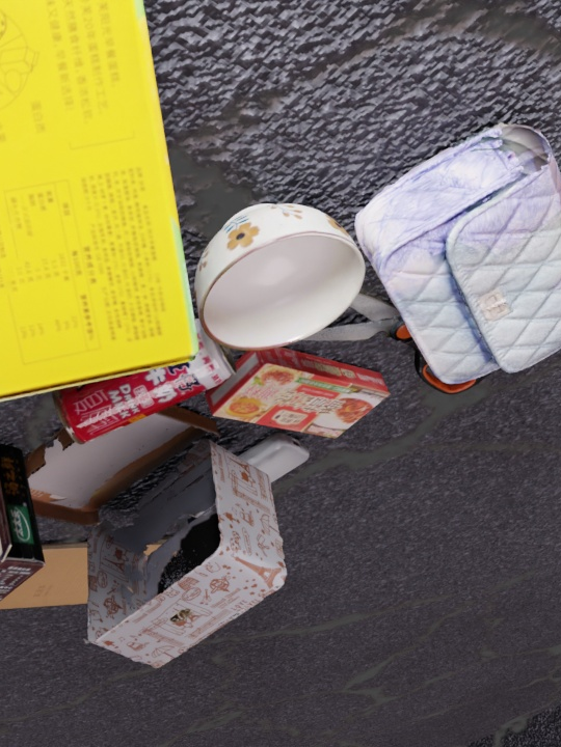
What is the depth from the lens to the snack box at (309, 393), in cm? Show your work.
Edge pixels: (235, 366), (388, 396)
True span across the line of sight ≈ 13.4 cm
Apparent span = √((388 − 235)² + (396 − 366)²) = 156 px
Focal length ≈ 950 px
Distance from the camera = focal length × true span ÷ apparent span = 950 × 13.4 ÷ 156 = 81.6 cm
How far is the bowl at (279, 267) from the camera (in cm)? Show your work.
Edge pixels: (195, 276), (364, 276)
True span across the line of sight ≈ 11.4 cm
Apparent span = 364 − 195 = 169 px
Distance from the camera = focal length × true span ÷ apparent span = 950 × 11.4 ÷ 169 = 64.1 cm
